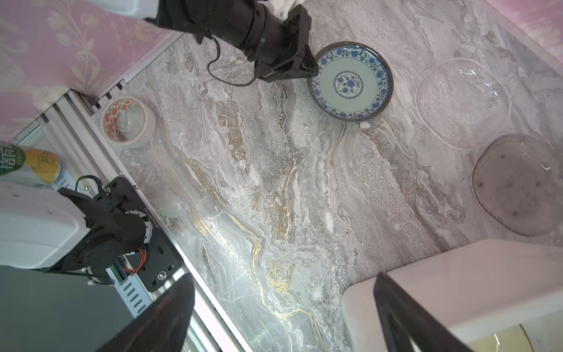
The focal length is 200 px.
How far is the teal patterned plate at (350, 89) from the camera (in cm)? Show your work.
Physical size ~ 13.3 cm
Edges: (339, 119), (363, 45)
Size in pixels = sqrt((363 - 339)**2 + (119 - 45)**2) = 78 px
Depth = focal length * physical size / size in pixels = 200 * 13.3 / 78 = 34.1 cm
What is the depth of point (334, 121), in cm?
36.7
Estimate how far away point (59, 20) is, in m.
0.33
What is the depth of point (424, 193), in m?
0.34
